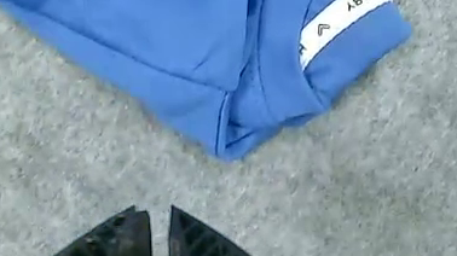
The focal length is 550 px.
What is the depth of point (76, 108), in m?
0.232
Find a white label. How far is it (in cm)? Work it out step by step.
Location: (346, 15)
Endpoints: (328, 6), (345, 29)
Size in pixels = sqrt((345 - 328)^2 + (29 - 6)^2) = 29 px
Physical size: about 1.1 cm
Depth = focal length * physical size / size in pixels = 550 * 1.1 / 29 = 20.9 cm
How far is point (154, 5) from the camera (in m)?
0.206
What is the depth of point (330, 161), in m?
0.252
